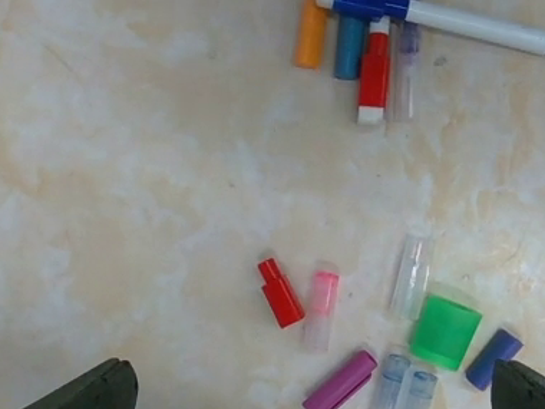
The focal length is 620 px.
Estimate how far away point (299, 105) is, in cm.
30.0
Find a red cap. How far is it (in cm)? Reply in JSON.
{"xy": [278, 293], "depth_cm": 30.2}
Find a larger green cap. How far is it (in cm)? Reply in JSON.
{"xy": [445, 332], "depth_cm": 29.4}
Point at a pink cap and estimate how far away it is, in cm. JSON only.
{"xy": [320, 306], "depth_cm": 30.9}
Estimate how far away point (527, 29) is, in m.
0.28
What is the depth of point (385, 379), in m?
0.31
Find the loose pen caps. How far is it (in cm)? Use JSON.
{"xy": [342, 385], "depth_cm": 30.8}
